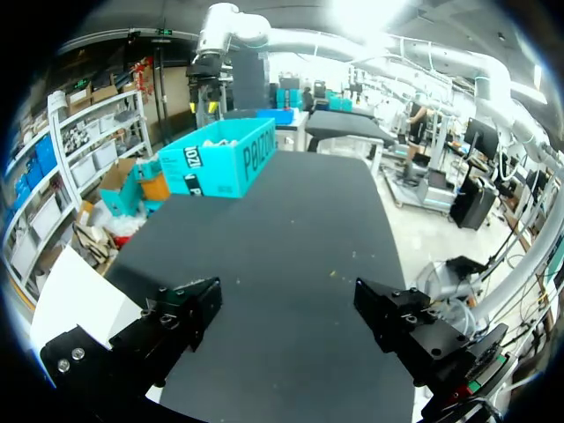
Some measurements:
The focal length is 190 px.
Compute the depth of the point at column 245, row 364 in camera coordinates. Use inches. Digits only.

7.9

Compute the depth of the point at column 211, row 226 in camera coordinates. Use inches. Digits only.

17.0

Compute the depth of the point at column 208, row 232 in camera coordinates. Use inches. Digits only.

16.4

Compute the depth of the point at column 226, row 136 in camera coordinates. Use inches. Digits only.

31.1

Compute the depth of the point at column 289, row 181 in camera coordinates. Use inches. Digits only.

23.3

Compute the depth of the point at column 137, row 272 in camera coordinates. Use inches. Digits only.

12.1

